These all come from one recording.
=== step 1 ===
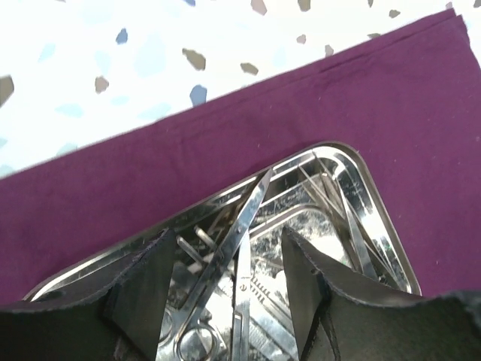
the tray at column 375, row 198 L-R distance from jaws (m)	right 0.109
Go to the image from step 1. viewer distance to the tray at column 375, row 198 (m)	0.225
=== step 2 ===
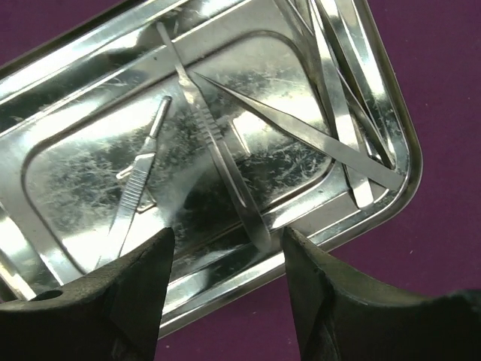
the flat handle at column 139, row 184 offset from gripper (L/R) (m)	left 0.051
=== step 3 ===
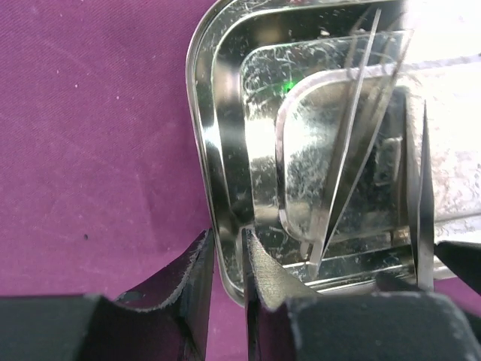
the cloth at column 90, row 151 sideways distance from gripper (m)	left 0.061
